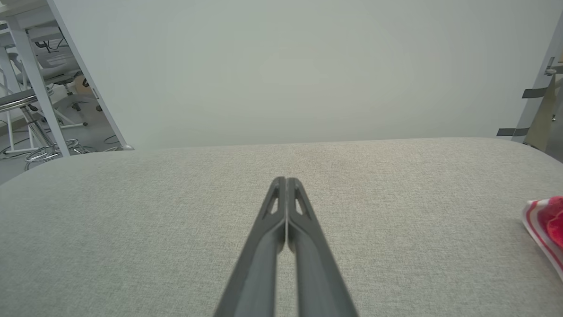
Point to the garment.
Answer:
(557, 232)

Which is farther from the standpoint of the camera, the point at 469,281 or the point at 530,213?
the point at 530,213

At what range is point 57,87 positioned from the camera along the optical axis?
7.771 feet

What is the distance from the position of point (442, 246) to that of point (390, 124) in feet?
1.430

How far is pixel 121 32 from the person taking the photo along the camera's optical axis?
62.3cm

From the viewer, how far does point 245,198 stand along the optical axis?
30.5 cm

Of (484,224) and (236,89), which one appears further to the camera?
(236,89)

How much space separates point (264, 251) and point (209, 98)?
0.673m

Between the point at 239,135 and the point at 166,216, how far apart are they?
45.5 centimetres

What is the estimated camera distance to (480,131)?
0.558 metres

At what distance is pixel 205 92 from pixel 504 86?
0.727 metres

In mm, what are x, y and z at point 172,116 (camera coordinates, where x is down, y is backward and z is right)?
(-134, -742, -353)

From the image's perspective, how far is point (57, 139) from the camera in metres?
1.118

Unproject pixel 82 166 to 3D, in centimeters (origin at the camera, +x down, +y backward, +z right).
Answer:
(1.7, -47.1, -41.8)

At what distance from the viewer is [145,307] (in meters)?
0.198

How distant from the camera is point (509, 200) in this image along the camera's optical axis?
26.2 cm

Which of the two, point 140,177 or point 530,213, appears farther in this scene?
point 140,177

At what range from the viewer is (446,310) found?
173mm
